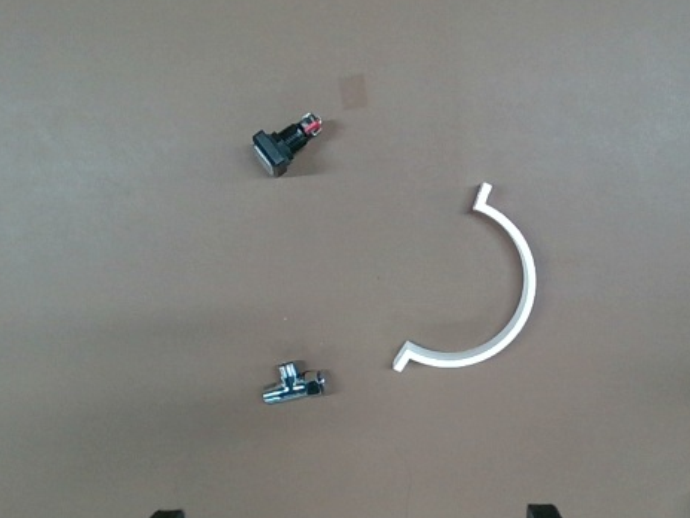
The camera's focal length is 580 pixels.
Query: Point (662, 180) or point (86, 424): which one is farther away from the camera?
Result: Point (86, 424) is the more distant one.
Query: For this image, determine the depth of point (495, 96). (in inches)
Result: Somewhere near 21.0in.
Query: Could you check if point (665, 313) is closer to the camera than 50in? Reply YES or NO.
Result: YES.
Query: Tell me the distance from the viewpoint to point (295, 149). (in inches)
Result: Approximately 21.2in.
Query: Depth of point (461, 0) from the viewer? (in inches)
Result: Roughly 20.8in from the viewpoint.
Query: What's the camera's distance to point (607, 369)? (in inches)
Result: That's 21.3in.
